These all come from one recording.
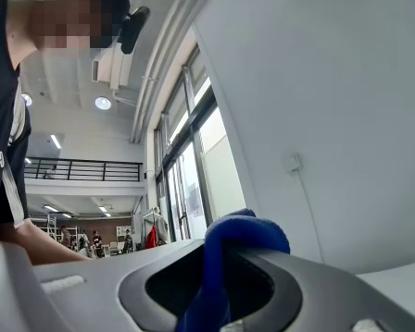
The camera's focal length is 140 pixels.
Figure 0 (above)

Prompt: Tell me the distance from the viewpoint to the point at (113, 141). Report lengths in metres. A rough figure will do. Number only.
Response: 4.3

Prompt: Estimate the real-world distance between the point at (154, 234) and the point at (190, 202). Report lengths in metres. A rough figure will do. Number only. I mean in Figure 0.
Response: 1.2

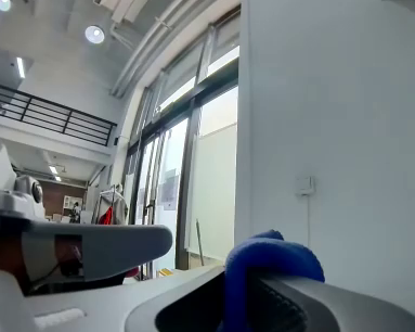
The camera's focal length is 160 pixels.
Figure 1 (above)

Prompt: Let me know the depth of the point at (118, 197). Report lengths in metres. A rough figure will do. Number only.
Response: 2.7

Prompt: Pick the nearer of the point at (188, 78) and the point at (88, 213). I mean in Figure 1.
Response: point at (188, 78)

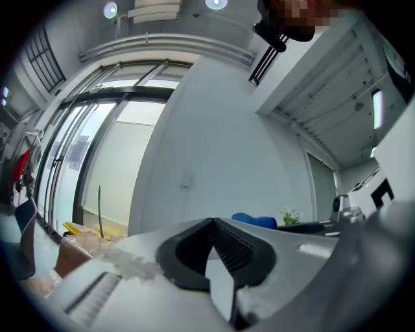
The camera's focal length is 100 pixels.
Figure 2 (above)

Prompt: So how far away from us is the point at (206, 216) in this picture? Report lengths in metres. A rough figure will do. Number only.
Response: 0.7

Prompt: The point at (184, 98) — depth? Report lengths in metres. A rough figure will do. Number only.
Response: 0.9

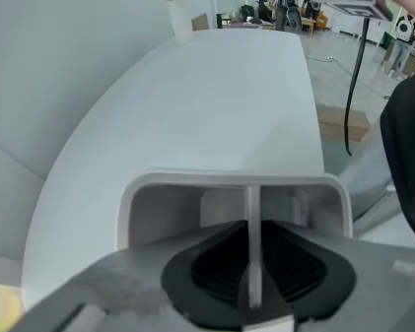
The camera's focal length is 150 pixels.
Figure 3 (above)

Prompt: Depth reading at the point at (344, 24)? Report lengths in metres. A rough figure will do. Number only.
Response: 1.7

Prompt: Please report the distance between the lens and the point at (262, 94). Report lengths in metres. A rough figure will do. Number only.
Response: 0.3

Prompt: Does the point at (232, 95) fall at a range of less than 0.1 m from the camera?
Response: no

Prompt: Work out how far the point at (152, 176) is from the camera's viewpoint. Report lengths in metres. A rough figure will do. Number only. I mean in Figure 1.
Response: 2.3

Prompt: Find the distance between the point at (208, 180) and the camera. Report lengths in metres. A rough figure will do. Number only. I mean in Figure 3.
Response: 0.1

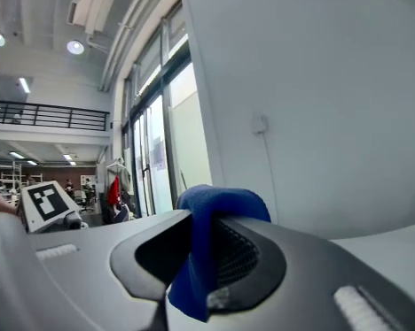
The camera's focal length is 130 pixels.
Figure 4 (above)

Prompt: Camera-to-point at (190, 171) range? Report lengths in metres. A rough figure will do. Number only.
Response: 1.5

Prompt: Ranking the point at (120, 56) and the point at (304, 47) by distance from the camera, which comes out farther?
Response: point at (120, 56)

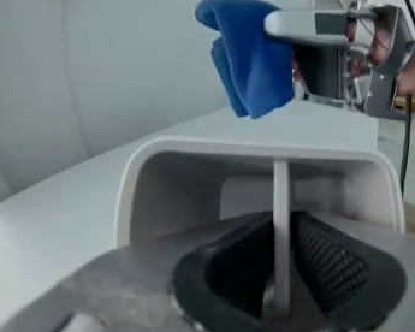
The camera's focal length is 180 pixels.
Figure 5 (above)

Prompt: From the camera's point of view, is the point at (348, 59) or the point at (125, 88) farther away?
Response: point at (125, 88)

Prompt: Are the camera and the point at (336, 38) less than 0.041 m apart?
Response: no

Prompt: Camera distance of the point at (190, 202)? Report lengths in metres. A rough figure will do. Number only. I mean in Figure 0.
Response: 2.1

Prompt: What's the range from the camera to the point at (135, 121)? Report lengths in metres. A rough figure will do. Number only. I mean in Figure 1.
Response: 3.9

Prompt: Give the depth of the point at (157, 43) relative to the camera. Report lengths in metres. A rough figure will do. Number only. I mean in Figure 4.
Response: 2.0

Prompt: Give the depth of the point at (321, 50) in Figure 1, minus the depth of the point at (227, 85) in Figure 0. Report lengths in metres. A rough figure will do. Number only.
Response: -0.4

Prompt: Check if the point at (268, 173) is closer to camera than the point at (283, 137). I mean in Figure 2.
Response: yes

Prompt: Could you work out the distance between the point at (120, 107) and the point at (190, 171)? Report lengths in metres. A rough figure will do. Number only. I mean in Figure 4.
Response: 3.4

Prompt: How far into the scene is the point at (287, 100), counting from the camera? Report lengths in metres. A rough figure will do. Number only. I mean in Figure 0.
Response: 0.6

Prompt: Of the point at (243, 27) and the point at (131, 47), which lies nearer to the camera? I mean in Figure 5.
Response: point at (243, 27)

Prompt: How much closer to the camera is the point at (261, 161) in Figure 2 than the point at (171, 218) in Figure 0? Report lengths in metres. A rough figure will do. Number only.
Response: 1.9

